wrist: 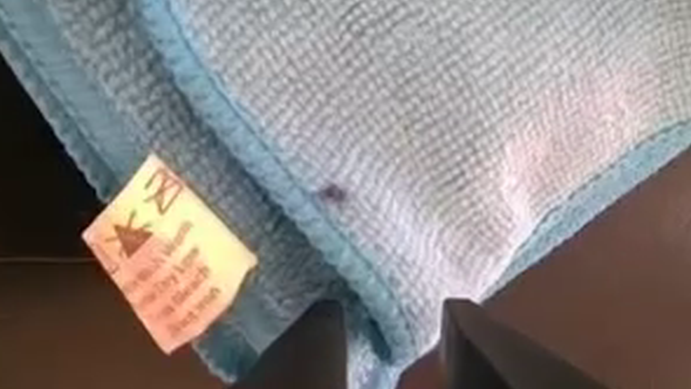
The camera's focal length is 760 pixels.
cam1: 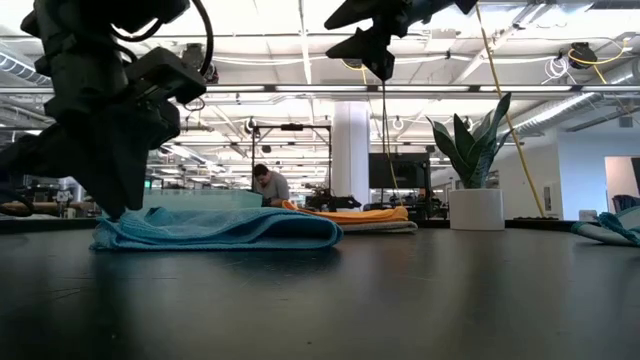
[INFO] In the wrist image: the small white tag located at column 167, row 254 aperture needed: 2.1 cm.
